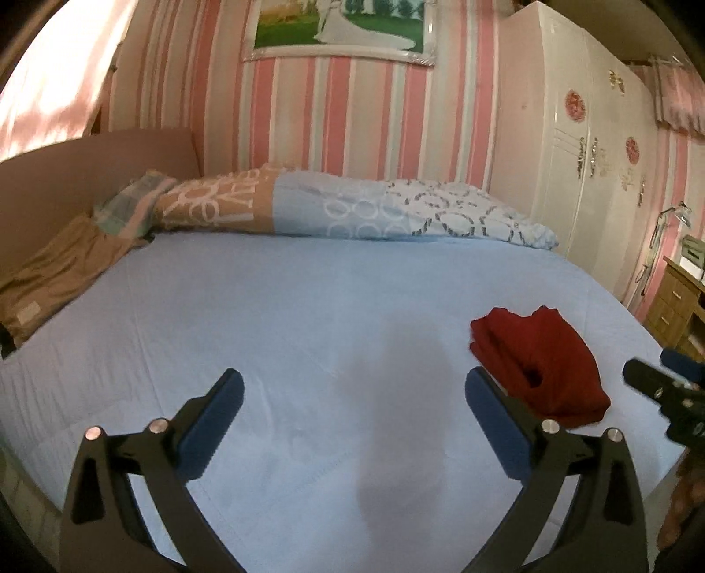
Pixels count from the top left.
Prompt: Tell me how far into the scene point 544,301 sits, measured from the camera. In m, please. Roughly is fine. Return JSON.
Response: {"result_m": 0.64}

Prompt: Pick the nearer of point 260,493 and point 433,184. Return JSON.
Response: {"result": "point 260,493"}

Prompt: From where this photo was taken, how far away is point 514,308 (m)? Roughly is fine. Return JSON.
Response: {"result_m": 0.60}

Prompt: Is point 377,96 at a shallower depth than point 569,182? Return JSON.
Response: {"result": false}

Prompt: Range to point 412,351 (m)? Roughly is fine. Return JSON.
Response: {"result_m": 0.45}

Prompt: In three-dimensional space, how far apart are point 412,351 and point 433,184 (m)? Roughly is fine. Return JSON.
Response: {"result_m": 1.36}

